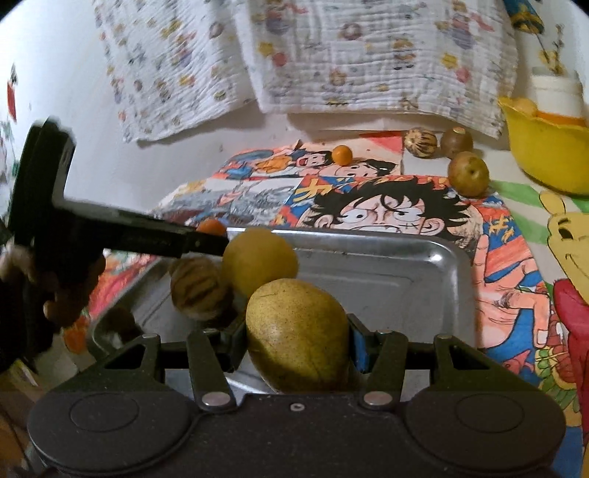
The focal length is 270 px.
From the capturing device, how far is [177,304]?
18.3cm

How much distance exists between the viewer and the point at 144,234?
0.15m

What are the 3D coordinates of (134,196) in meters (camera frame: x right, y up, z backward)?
(-0.610, 0.210, -0.876)

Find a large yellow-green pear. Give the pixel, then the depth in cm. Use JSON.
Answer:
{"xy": [296, 333], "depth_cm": 10.3}

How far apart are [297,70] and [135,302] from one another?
0.42m

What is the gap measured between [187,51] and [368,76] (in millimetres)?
402

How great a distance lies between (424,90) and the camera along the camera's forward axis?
0.35 meters

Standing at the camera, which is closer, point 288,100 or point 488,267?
point 488,267

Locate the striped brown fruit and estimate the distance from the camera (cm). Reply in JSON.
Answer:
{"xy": [201, 291], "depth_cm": 18.0}

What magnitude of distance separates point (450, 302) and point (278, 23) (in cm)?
47.4

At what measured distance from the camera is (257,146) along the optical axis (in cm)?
56.9

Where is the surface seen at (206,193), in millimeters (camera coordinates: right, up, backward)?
(-152, 98, -428)

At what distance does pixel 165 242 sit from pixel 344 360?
5.17 inches

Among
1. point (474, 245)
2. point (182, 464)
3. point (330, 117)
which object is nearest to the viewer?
point (182, 464)

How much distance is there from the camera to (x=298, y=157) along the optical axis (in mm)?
490

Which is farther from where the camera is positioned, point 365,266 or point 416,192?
point 416,192

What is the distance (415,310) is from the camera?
171 mm

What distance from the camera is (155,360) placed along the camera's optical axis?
7.0 cm

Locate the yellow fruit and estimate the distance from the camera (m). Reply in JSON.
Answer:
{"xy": [260, 259], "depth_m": 0.182}

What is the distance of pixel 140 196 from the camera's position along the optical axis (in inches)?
33.72
